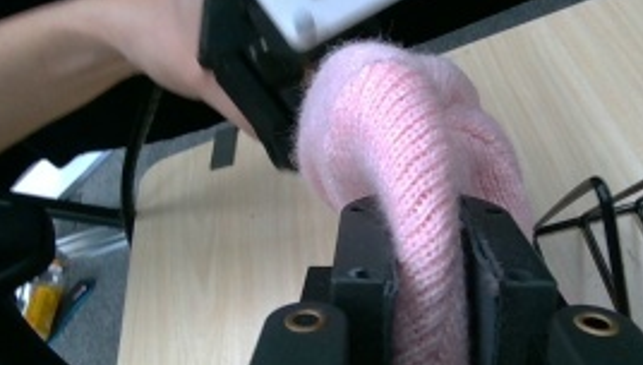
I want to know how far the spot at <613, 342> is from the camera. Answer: Close to 6.1cm.
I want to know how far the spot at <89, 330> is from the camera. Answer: Close to 126.7cm.
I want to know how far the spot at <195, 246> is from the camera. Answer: Close to 40.7cm.
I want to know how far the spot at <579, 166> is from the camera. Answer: Close to 32.5cm.
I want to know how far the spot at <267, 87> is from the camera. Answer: Close to 22.2cm.
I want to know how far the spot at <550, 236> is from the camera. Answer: Close to 30.6cm.
